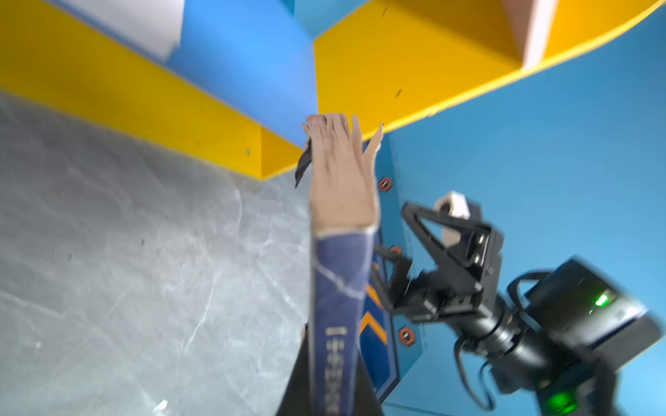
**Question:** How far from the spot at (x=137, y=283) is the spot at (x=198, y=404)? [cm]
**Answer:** 15.6 cm

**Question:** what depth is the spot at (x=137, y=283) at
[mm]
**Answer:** 264 mm

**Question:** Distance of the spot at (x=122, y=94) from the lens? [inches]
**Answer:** 10.9 in

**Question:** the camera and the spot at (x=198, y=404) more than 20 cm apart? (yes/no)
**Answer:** yes

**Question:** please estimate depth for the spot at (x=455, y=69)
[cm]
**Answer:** 28.0 cm

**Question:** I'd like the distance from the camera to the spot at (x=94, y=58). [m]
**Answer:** 0.259 m

